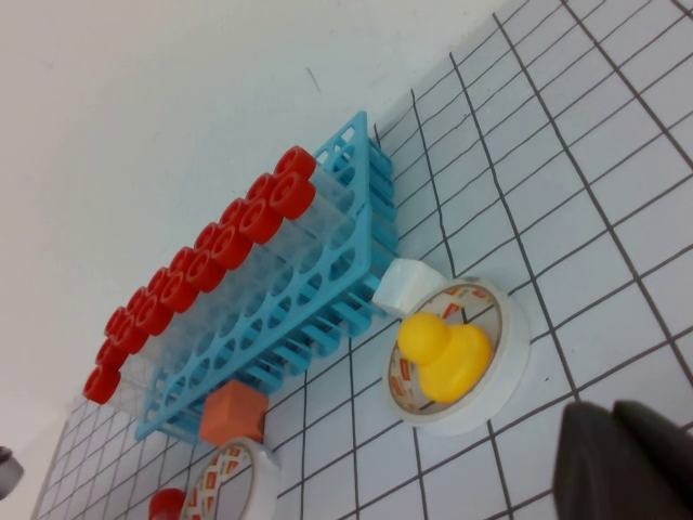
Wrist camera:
If a person has spotted the yellow duck, is looking rightward in the picture the right advice for finding the test tube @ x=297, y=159? Answer: No.
Shove the orange cube @ x=236, y=408 away from the yellow duck: does it go left or right in this picture? Answer: Left.
